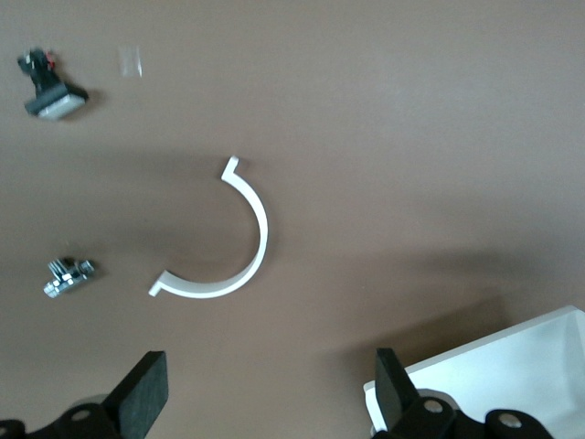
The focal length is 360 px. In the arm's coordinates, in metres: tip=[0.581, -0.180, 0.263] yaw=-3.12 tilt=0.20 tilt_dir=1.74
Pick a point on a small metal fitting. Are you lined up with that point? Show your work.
Small metal fitting: pixel (66, 276)
Where the gripper would land: (279, 211)
Error right in the image ≈ -0.253 m
Error up in the image ≈ -0.067 m
Image right, in the arm's axes = (cos(yaw), sin(yaw)) = (cos(-3.12), sin(-3.12)) = (-1.000, -0.022)
Image up, in the arm's axes = (-sin(yaw), cos(yaw)) = (0.022, -1.000)
Move = error right · image right + error up · image up = -0.253 · (-1.000, -0.022) + (-0.067) · (0.022, -1.000) = (0.252, 0.073) m
Target = tip + move = (0.581, -0.180) + (0.252, 0.073) = (0.833, -0.107) m
Distance to move = √(0.252² + 0.073²) = 0.262 m
Lined up (within 0.02 m)? 0.262 ≥ 0.02, so no
